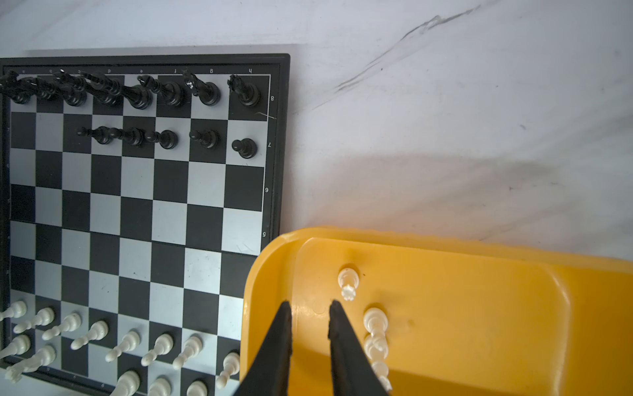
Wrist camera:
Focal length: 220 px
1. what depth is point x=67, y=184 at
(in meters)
0.222 m
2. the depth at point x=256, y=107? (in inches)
7.3 in
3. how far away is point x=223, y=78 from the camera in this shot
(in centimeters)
19.0 cm
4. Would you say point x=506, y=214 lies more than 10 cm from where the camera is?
yes
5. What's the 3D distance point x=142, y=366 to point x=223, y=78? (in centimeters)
26.6 cm
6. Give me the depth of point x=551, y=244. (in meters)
0.169 m
